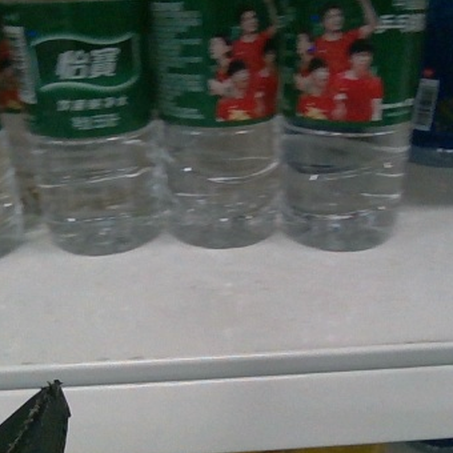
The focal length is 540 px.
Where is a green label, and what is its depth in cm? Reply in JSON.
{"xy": [79, 51], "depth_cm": 21.5}
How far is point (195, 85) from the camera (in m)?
0.230
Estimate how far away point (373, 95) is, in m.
0.226
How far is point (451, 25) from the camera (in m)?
0.350
